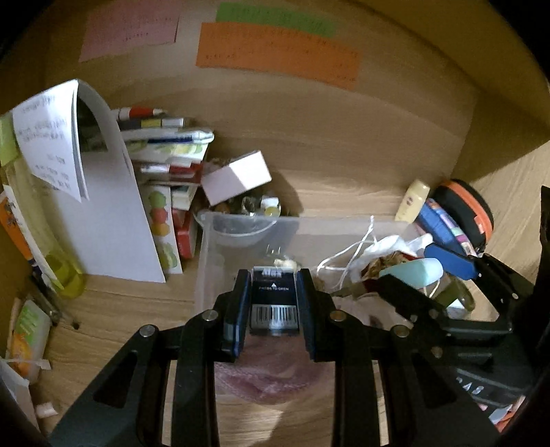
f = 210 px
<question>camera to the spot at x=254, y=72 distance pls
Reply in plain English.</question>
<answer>From the viewpoint of this photo, the spot at x=254, y=72 is 20.5 cm away.</answer>
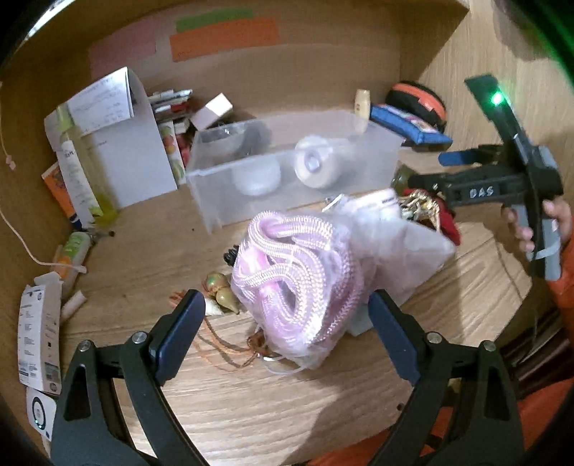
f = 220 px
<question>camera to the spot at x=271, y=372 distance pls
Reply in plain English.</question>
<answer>From the viewpoint of this photo, the spot at x=271, y=372 is 13.0 cm away.</answer>
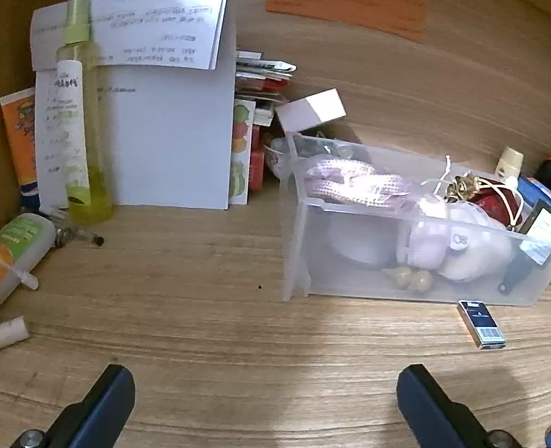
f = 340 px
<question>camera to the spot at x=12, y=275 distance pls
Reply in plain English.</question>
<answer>From the viewpoint of this photo, the spot at x=12, y=275 is 19.5 cm away.</answer>
